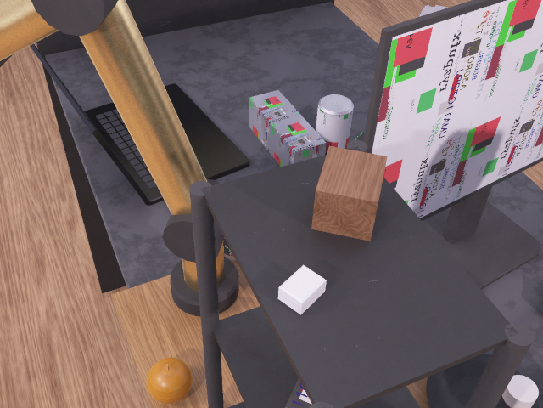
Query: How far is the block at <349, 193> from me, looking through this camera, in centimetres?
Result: 47.3
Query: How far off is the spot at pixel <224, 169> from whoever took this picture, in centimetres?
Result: 116.3
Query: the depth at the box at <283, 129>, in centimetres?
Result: 115.8
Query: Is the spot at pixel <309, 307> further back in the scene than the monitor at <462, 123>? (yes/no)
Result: No
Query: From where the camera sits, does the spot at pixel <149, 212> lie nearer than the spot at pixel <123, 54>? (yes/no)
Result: No
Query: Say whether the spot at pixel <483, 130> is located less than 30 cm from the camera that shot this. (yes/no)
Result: No
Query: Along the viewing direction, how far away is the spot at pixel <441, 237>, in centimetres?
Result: 105.3
